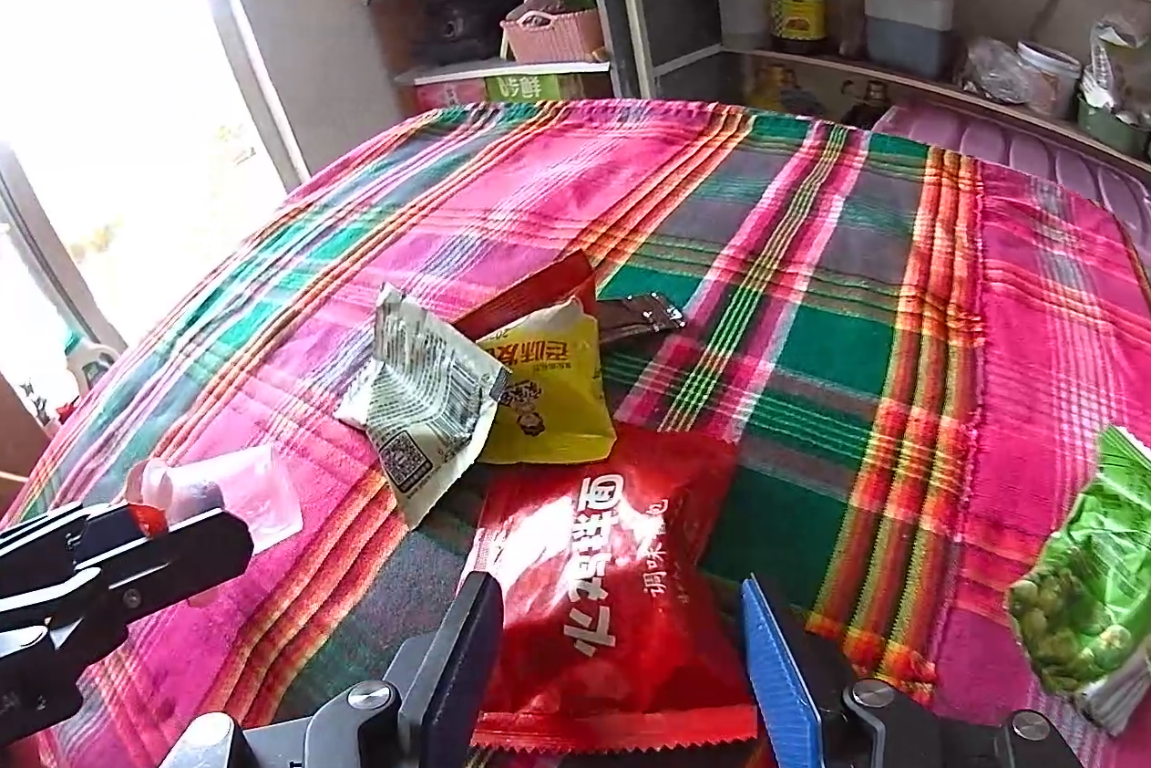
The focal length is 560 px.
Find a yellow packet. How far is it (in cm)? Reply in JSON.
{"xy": [551, 387], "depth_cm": 15.8}
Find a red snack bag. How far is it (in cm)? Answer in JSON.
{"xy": [620, 601], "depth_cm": 11.9}
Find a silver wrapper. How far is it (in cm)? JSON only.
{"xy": [424, 405], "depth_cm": 17.9}
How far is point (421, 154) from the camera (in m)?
0.373
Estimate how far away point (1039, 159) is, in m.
0.649
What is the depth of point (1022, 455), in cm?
13.8
